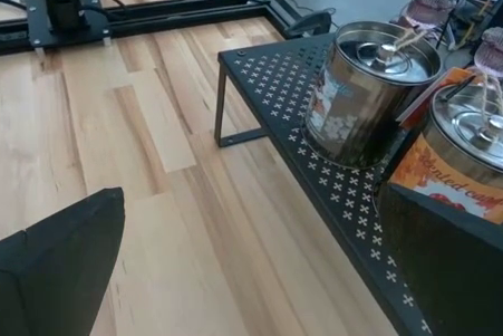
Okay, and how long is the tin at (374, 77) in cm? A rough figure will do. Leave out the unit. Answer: 11
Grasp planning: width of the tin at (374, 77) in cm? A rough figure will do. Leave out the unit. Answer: 6
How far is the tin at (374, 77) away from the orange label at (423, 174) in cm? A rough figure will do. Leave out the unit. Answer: 7
